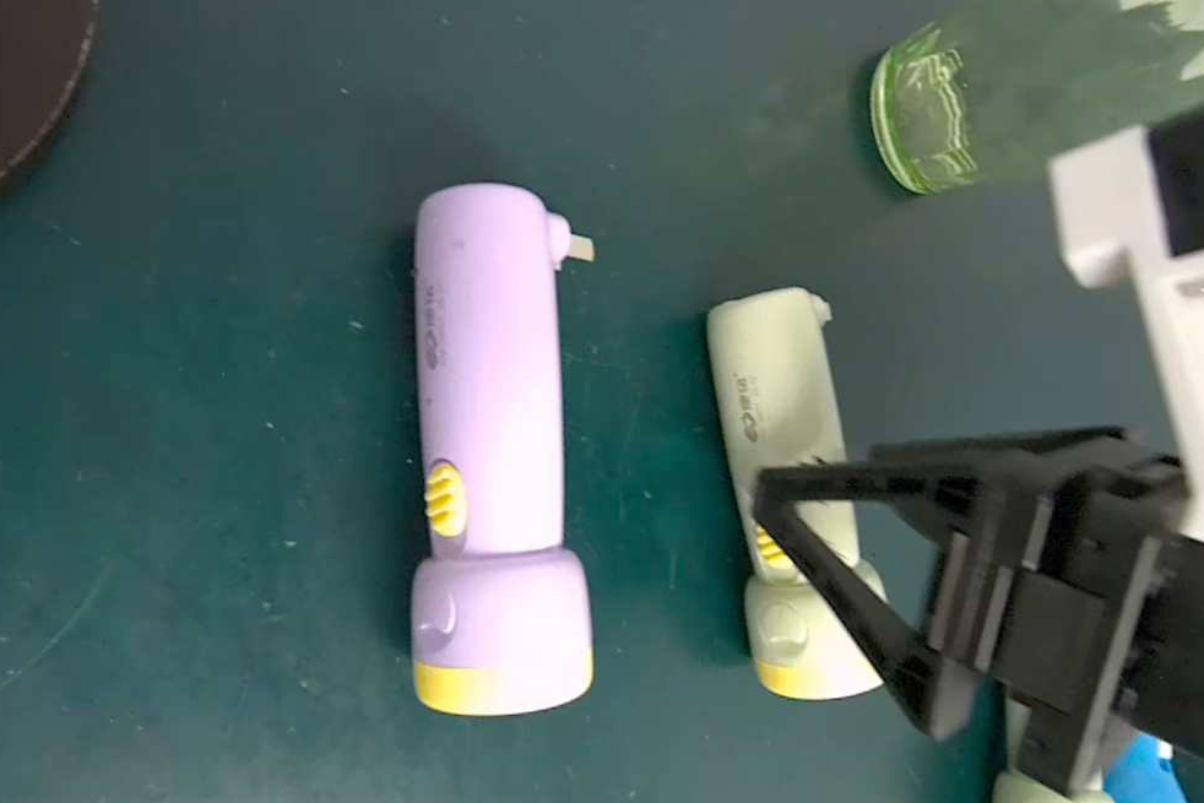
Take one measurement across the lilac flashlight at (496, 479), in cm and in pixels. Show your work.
Physical size ~ 12.0 cm
Edge pixels: (489, 183), (503, 714)
Apparent size = sqrt((503 - 489)**2 + (714 - 183)**2) = 531 px
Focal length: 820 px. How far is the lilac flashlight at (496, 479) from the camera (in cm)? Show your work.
Distance = focal length * physical size / apparent size = 820 * 12.0 / 531 = 18.5 cm
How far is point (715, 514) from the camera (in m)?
0.284
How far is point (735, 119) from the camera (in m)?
0.293
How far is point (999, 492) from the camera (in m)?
0.202
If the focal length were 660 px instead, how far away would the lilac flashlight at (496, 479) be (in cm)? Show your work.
Distance = focal length * physical size / apparent size = 660 * 12.0 / 531 = 14.9 cm
